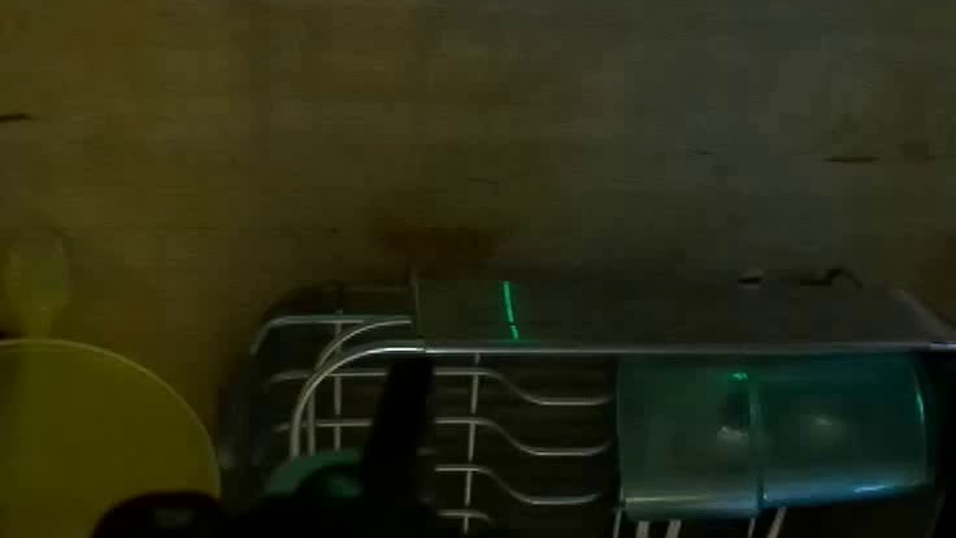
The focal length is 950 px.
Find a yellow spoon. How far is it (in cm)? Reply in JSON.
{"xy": [37, 277], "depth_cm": 49.0}
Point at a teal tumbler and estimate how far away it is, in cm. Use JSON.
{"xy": [830, 425], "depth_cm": 47.0}
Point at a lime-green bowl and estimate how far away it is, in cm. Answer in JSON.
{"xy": [26, 477], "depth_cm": 54.0}
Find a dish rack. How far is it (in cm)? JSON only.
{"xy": [682, 319], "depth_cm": 48.1}
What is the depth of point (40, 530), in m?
0.554
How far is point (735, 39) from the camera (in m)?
0.490
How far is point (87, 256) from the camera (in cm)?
49.6
